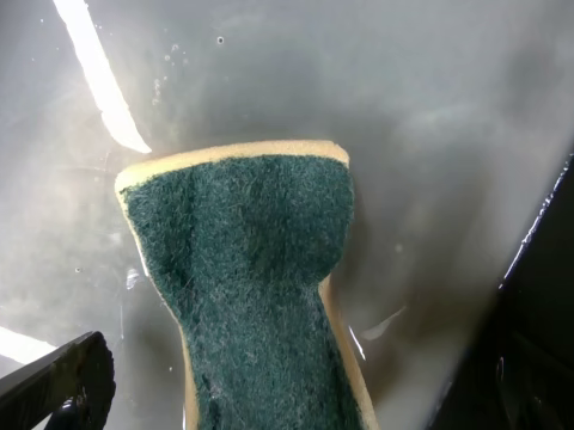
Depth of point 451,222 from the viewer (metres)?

0.12 metres

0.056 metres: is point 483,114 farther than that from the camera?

yes

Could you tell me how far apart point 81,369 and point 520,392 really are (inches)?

4 inches

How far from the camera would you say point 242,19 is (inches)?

4 inches

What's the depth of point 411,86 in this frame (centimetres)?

11 centimetres

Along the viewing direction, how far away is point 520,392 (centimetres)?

8 centimetres

